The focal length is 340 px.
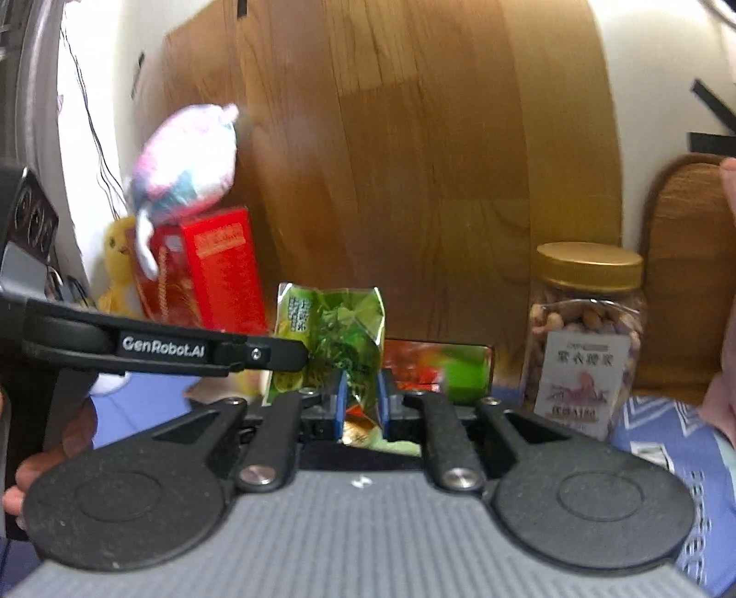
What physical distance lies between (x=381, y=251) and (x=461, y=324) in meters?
0.117

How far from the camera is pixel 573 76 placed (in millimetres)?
199

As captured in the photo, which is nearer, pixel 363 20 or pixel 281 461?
pixel 281 461

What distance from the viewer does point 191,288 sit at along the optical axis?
0.359 m

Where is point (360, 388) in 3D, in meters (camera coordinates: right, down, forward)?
(0.000, 0.042, 0.152)

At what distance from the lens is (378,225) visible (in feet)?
1.164

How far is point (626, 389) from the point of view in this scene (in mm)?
189

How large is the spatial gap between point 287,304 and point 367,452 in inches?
3.53

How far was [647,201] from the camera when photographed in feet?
0.679

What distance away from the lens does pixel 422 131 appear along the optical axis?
11.34 inches

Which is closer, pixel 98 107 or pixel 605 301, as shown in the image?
pixel 605 301

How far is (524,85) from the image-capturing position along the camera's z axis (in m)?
0.224

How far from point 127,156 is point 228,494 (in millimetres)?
809

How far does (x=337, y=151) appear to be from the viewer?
34.1cm

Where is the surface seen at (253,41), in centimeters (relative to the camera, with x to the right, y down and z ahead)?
(-13.7, -32.7, 33.1)

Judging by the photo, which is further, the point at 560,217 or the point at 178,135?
the point at 178,135

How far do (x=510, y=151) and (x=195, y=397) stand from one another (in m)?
0.318
